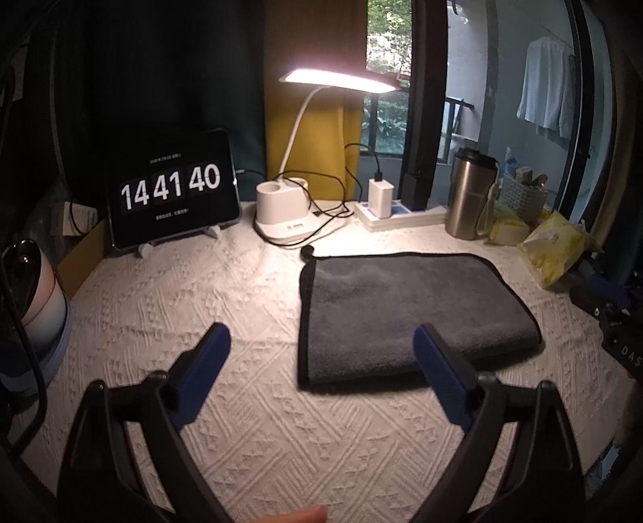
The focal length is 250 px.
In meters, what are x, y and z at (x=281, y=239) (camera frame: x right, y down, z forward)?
(-0.061, -0.031, 0.379)

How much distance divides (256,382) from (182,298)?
6.00 inches

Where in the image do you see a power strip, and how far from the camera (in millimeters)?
(402,215), 422 millimeters

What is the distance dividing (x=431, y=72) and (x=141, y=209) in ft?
2.18

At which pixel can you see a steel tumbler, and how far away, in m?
(470, 193), 0.356 m

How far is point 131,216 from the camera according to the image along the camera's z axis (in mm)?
327

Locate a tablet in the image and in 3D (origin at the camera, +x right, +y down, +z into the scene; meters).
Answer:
(175, 187), at (-0.249, -0.125, 0.358)

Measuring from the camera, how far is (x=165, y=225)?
1.176ft

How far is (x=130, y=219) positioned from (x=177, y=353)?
268mm

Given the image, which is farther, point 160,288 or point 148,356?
point 160,288

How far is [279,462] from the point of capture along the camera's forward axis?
141mm

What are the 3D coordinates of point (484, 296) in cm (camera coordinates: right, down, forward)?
(22.1, 4.9, 27.5)

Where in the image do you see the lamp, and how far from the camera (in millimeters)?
(289,213), 409 millimeters

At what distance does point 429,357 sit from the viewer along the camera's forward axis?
0.09 m

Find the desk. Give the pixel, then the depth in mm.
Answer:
[249, 443], 152 mm

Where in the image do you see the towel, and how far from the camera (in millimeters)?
(406, 314), 260 millimeters

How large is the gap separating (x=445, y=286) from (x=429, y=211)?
0.20 metres

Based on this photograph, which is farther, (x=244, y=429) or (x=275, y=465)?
(x=244, y=429)

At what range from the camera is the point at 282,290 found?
29.8 centimetres

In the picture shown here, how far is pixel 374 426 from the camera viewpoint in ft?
0.55

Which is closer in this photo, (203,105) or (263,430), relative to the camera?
(263,430)

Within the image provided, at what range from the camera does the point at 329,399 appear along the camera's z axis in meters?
0.19

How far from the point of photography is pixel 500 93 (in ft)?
4.53
